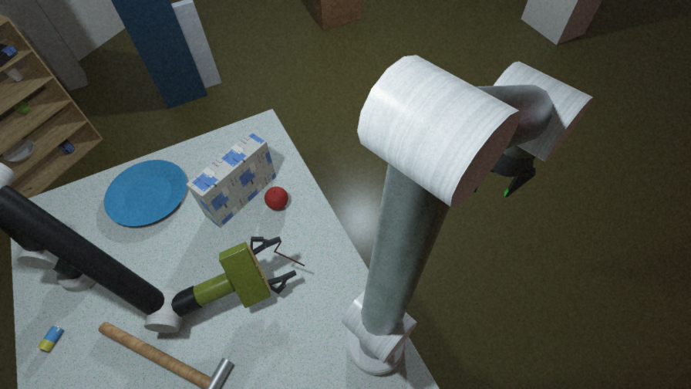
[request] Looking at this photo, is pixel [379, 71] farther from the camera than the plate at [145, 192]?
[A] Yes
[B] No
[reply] [A] Yes
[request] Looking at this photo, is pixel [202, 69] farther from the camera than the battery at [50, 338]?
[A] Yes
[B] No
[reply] [A] Yes
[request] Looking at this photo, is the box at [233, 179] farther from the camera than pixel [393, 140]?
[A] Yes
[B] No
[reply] [A] Yes
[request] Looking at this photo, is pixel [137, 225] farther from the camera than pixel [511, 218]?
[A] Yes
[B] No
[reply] [B] No
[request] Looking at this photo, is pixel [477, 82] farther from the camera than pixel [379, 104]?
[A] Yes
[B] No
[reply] [A] Yes
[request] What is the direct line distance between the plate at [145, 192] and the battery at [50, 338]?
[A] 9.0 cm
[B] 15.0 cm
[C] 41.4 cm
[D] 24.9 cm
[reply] [C] 41.4 cm
